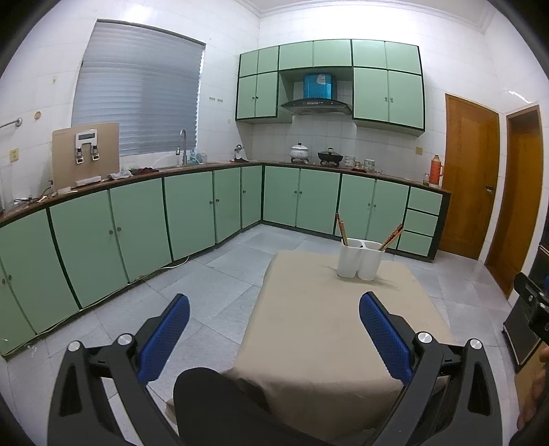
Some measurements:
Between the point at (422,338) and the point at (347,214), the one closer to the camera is the point at (422,338).
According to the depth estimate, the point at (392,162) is 2.180 m from the camera.
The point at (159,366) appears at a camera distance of 0.076 m.
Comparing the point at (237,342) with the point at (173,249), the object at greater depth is the point at (173,249).
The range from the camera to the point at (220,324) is 1.105 m.
